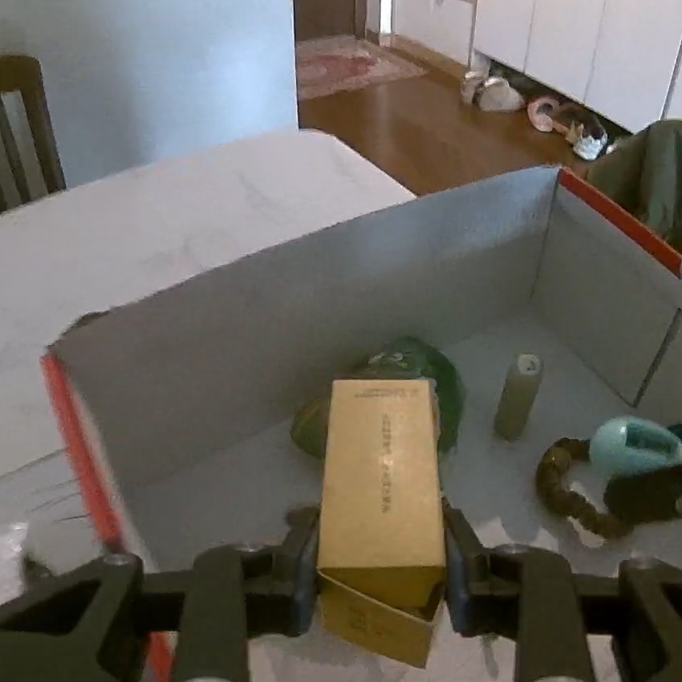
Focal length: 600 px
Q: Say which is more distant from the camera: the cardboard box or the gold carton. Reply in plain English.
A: It's the cardboard box.
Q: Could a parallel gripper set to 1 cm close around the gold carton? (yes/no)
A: No
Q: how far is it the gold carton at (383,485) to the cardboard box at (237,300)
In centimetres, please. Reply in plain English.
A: Around 14.3 cm.
